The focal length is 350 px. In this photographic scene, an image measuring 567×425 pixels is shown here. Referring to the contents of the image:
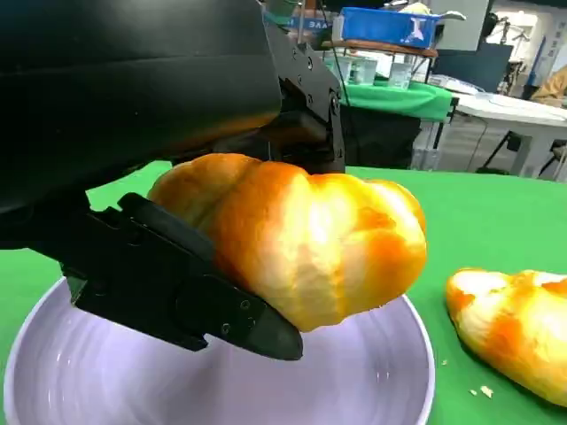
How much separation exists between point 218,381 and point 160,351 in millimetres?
36

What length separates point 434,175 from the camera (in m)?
0.51

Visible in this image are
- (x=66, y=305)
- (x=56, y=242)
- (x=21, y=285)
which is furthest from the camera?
(x=21, y=285)

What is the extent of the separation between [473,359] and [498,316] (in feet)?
0.10

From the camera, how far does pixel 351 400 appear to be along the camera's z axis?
16.4 centimetres

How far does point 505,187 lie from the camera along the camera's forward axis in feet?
1.62

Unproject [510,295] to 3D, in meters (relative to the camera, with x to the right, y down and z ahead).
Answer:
(0.123, 0.045, 0.191)

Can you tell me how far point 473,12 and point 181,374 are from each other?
126.7 centimetres

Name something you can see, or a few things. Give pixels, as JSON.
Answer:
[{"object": "bread", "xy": [310, 239]}]

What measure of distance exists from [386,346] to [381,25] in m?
0.86

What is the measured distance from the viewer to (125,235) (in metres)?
0.08

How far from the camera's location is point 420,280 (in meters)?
0.26

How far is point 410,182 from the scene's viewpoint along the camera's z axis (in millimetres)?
471

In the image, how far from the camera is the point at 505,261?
0.982 feet

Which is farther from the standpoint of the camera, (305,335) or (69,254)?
(305,335)

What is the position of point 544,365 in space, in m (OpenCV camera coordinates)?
(0.121, 0.072, 0.163)

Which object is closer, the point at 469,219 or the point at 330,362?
the point at 330,362

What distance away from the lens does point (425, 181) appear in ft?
1.58
